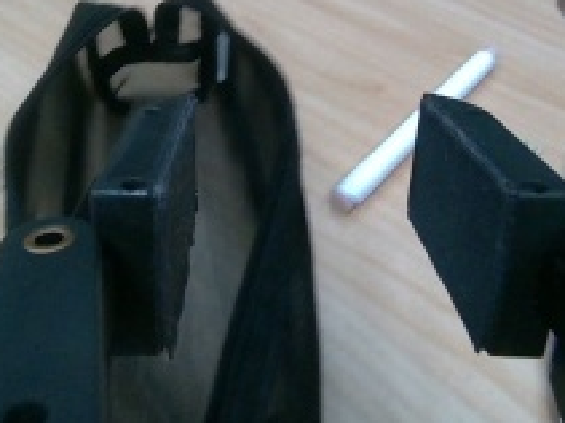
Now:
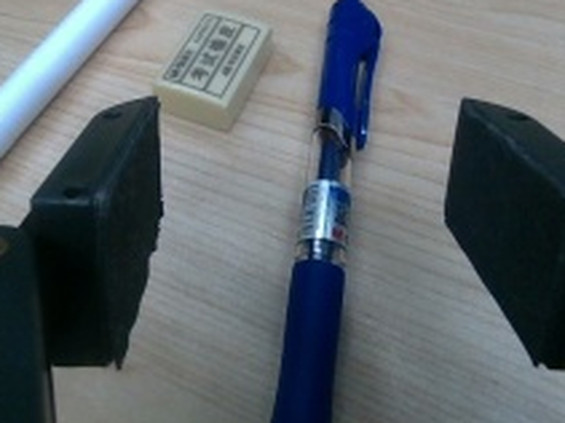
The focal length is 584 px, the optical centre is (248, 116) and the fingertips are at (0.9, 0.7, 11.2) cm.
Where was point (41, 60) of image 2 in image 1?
[402, 136]
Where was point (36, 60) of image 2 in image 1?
[399, 135]
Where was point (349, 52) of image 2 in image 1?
out of view
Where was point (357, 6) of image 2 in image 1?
out of view
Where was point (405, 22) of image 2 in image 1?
out of view
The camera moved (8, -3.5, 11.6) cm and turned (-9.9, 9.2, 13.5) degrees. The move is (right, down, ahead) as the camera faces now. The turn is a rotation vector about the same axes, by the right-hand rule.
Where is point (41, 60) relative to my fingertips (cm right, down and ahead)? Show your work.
In image 1: (402, 136)
Lens distortion: small
Corrected for the turn = (402, 136) rotated by (9.9, -9.2, -13.5) degrees = (296, 11)
Shift in x = 296 - 41 = 255 px
Pixels from centre = 296 - 248 = 48 px
Depth = (focal length × move right - pixels from centre × move ahead) / shift = (584 × 8 - 48 × 11.6) / 255 = (4672 - 556.8) / 255 = 4115.2 / 255 = 16.1 cm
Right of the camera = (x - centre x) × depth / focal length = (41 - 248) × 16.1 / 584 = -5.7 cm
Down from the camera = (y - centre y) × depth / focal length = (60 - 116) × 16.1 / 584 = -1.5 cm
From the fingertips = (right, down, depth) - fingertips = (-5.7, -1.5, 16.1) - (0.9, 0.7, 11.2) = (-6.6, -2.2, 4.9) cm
If I closed now, would that point be between the fingertips? no
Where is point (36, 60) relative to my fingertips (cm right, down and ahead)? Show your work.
In image 1: (399, 135)
Lens distortion: small
Corrected for the turn = (399, 135) rotated by (9.9, -9.2, -13.5) degrees = (293, 11)
Shift in x = 293 - 36 = 257 px
Pixels from centre = 293 - 248 = 45 px
Depth = (focal length × move right - pixels from centre × move ahead) / shift = (584 × 8 - 45 × 11.6) / 257 = (4672 - 522) / 257 = 4150 / 257 = 16.1 cm
Right of the camera = (x - centre x) × depth / focal length = (36 - 248) × 16.1 / 584 = -5.8 cm
Down from the camera = (y - centre y) × depth / focal length = (60 - 116) × 16.1 / 584 = -1.5 cm
From the fingertips = (right, down, depth) - fingertips = (-5.8, -1.5, 16.1) - (0.9, 0.7, 11.2) = (-6.7, -2.2, 4.9) cm
If I closed now, would that point be between the fingertips? no
